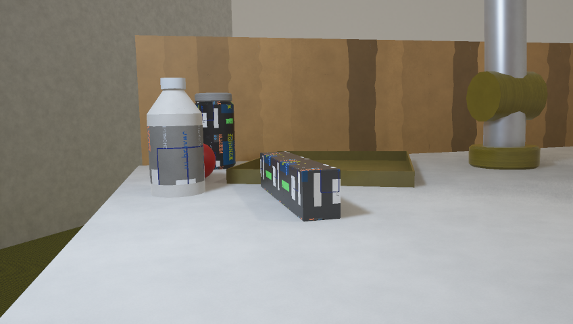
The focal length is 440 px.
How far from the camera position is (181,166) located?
1.700ft

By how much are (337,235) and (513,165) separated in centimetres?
46.9

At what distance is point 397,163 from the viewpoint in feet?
2.561

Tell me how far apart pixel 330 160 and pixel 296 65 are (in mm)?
366

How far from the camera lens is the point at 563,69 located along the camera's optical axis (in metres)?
1.294

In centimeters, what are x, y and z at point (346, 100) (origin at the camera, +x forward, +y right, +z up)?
(115.3, 15.9, 16.3)

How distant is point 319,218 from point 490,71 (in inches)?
18.71

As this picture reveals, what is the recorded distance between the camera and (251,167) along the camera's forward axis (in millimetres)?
711

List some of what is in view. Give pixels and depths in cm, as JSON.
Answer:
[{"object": "bottle", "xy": [175, 143], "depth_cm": 51.3}, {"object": "box", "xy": [302, 185], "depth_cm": 38.9}, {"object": "jar", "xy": [218, 126], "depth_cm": 76.0}]

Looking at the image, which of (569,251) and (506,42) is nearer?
(569,251)

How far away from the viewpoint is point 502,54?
700mm

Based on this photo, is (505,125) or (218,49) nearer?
(505,125)

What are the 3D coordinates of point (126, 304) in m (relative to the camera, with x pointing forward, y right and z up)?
(0.228, -0.083, -0.074)

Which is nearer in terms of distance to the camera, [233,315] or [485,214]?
[233,315]

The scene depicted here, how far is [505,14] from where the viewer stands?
69.4cm

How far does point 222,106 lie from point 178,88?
23.5 cm

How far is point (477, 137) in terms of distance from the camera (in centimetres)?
125.3

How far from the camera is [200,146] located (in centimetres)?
53.7
